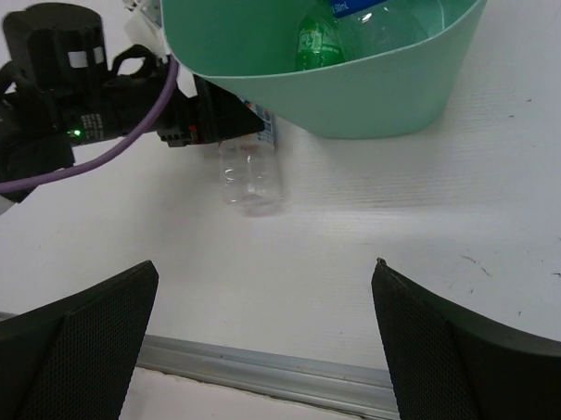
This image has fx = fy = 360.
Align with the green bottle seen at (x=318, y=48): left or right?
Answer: right
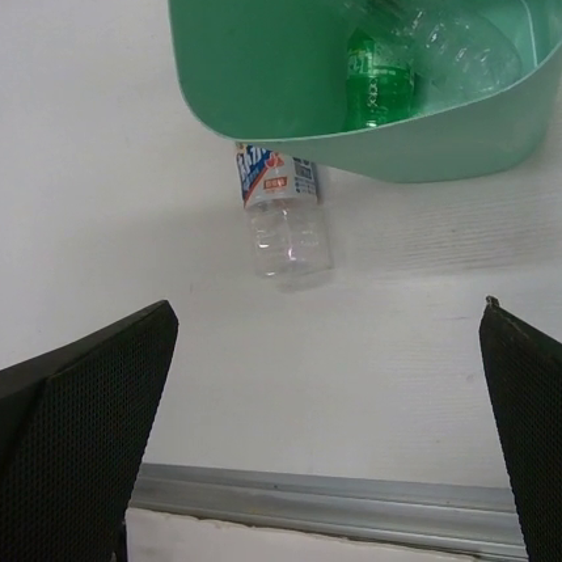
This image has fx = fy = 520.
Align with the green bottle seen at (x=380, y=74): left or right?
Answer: right
